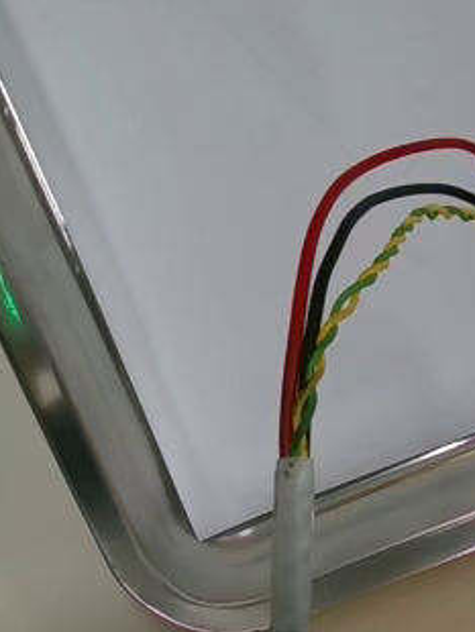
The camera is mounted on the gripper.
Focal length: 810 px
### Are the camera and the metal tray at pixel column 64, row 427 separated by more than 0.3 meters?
No

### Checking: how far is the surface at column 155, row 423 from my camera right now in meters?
0.254 meters

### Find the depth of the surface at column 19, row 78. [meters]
0.245 meters

